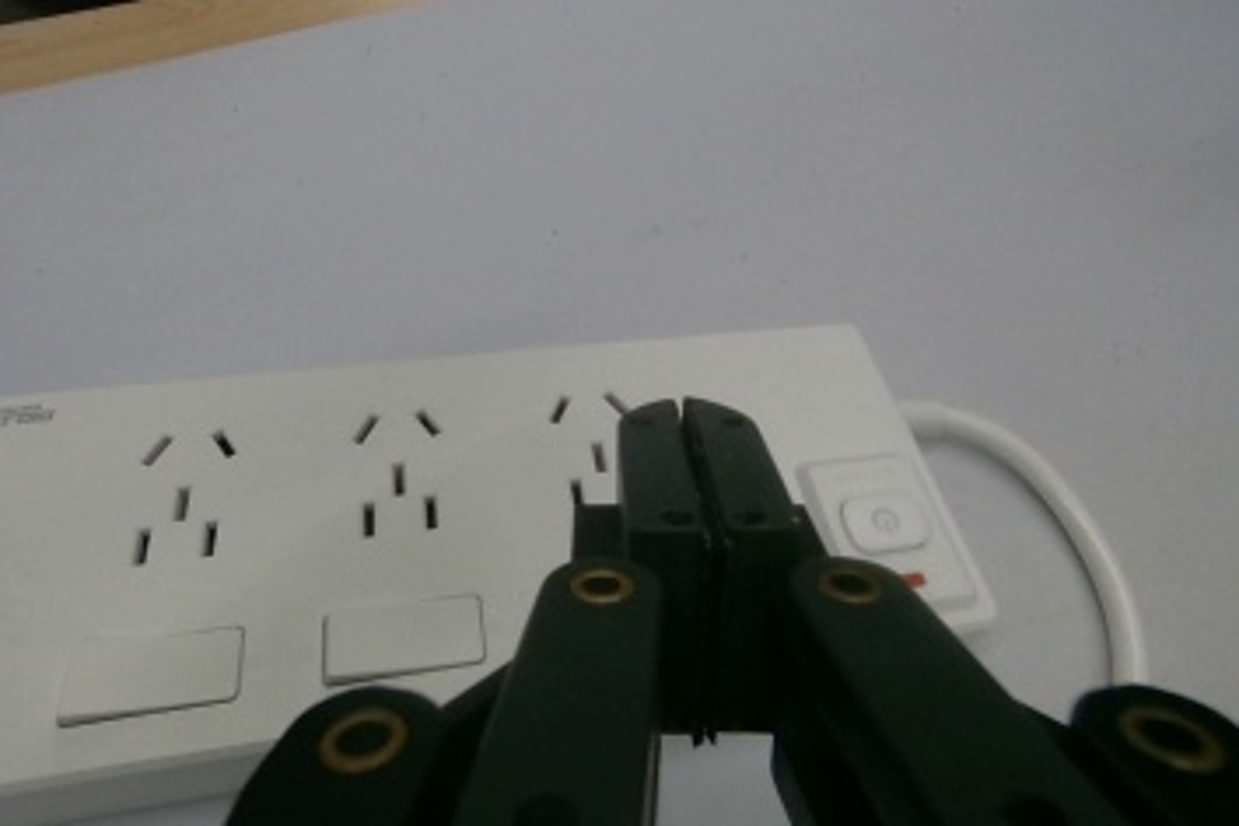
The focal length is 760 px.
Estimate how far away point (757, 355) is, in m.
0.19
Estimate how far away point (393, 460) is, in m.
0.17
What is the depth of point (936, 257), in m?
0.26
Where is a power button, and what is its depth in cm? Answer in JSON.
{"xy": [887, 523], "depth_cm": 16.6}
